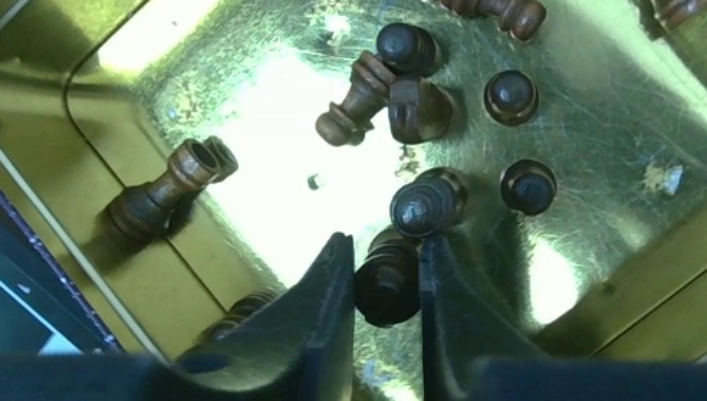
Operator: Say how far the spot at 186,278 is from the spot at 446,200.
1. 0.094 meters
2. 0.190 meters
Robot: 1
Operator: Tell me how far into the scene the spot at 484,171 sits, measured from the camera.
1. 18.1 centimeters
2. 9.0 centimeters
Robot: 1
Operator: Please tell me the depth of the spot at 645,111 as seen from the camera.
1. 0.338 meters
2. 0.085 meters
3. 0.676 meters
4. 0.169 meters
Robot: 4
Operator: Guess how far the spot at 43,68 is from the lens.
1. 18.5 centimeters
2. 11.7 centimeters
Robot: 1
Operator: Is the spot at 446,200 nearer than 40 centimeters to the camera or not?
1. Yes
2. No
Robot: 1
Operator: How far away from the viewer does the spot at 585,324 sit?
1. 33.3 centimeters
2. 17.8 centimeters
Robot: 2
